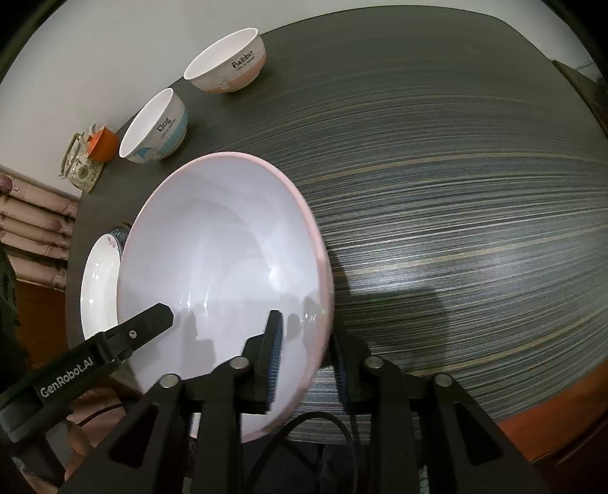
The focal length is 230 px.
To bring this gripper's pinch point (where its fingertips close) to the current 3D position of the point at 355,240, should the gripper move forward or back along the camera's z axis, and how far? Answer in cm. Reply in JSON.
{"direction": "forward", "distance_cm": 3.3}

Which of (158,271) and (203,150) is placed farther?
(203,150)

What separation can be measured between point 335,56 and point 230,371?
317mm

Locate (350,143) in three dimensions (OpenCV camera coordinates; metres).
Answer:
(0.042, -0.093, 0.178)

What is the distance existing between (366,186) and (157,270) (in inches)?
6.54

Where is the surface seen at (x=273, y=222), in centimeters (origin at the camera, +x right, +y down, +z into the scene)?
(-1.6, -1.8, 13.2)

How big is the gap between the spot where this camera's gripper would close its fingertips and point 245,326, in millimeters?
48

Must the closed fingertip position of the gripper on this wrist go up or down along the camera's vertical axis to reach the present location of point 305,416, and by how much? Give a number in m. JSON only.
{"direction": "down", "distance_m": 0.088}

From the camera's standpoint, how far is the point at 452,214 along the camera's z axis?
0.467 ft

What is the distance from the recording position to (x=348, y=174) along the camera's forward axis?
17.4 cm

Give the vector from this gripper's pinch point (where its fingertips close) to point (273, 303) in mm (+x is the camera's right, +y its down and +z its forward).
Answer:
(-19, -5, 18)

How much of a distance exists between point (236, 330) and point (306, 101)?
222 millimetres

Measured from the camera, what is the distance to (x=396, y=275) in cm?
14.9

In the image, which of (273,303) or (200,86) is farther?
(200,86)

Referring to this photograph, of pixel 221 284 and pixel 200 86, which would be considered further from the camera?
pixel 200 86

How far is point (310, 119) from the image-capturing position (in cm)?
19.6

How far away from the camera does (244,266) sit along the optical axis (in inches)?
6.20

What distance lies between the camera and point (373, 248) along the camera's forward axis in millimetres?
157

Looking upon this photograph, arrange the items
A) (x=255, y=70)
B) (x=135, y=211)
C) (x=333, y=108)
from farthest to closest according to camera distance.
(x=135, y=211)
(x=255, y=70)
(x=333, y=108)

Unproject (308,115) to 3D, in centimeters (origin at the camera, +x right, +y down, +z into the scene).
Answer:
(0.7, -13.4, 19.8)

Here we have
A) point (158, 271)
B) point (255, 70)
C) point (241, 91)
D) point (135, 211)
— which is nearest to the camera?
point (158, 271)

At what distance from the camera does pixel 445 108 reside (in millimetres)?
154

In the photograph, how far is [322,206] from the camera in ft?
0.578

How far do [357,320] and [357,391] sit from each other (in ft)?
0.309

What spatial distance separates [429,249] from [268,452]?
21.8 cm

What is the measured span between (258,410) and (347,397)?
0.028 meters

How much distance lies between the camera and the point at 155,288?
14.3 cm
